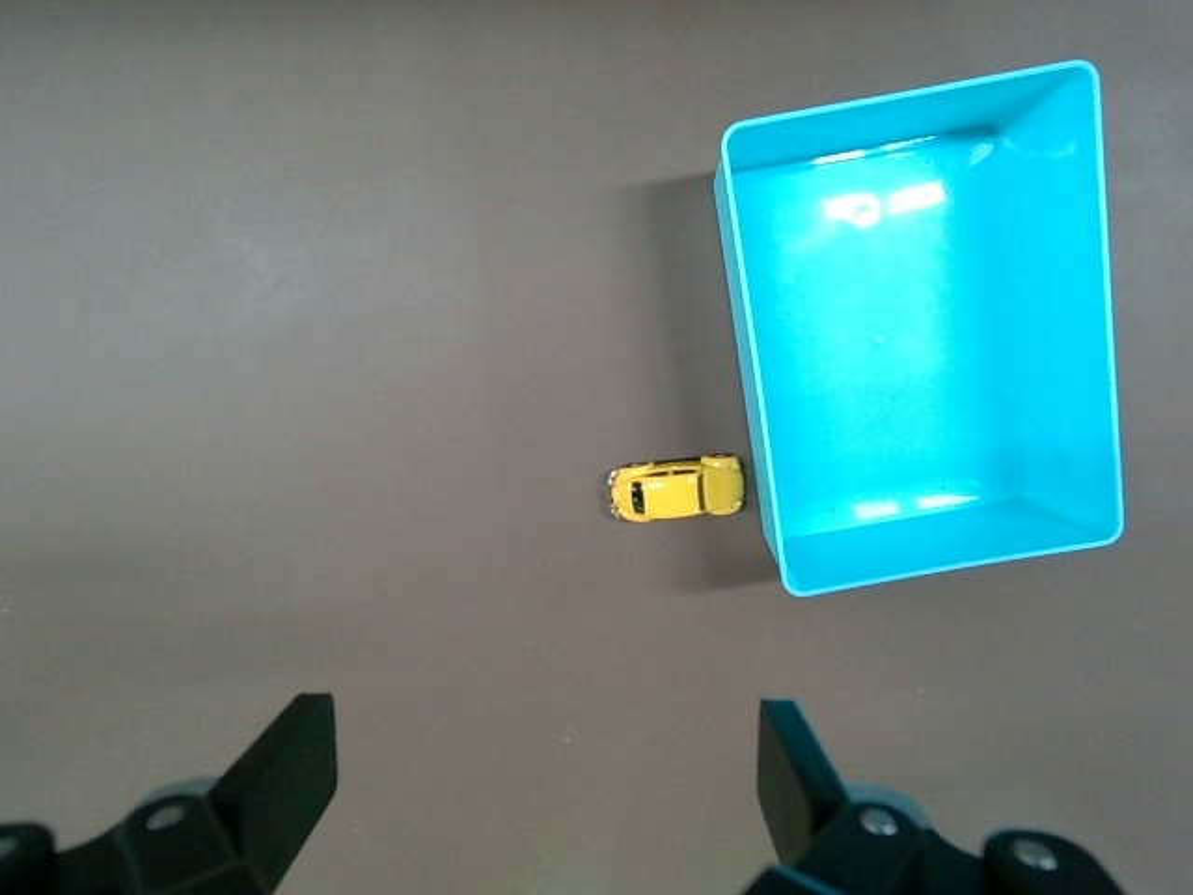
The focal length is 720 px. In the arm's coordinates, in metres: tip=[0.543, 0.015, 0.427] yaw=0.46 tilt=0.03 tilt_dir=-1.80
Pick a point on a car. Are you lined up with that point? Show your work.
Car: at (675, 491)
Going straight down, the gripper lands at: (592, 450)
Gap right in the picture ≈ 0.067 m
Gap up in the picture ≈ -0.030 m
Picture right, in the arm's axes = (cos(yaw), sin(yaw)) = (cos(0.46), sin(0.46)) = (0.896, 0.444)
Picture up, in the arm's axes = (-sin(yaw), cos(yaw)) = (-0.444, 0.896)
Move = gap right × picture right + gap up × picture up = 0.067 × (0.896, 0.444) + (-0.030) × (-0.444, 0.896) = (0.073, 0.003) m
Goal = tip + move = (0.543, 0.015) + (0.073, 0.003) = (0.616, 0.018) m
Distance to move = √(0.073² + 0.003²) = 0.073 m
Lined up (within 0.02 m)? 0.073 ≥ 0.02, so no
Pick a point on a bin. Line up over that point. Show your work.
Bin: at (752, 336)
Going straight down, the gripper lands at: (592, 450)
Gap right in the picture ≈ 0.114 m
Gap up in the picture ≈ 0.091 m
Picture right, in the arm's axes = (cos(yaw), sin(yaw)) = (cos(0.46), sin(0.46)) = (0.896, 0.444)
Picture up, in the arm's axes = (-sin(yaw), cos(yaw)) = (-0.444, 0.896)
Move = gap right × picture right + gap up × picture up = 0.114 × (0.896, 0.444) + 0.091 × (-0.444, 0.896) = (0.062, 0.132) m
Goal = tip + move = (0.543, 0.015) + (0.062, 0.132) = (0.605, 0.147) m
Distance to move = √(0.062² + 0.132²) = 0.146 m
Already lined up (within 0.02 m)? 0.146 ≥ 0.02, so no
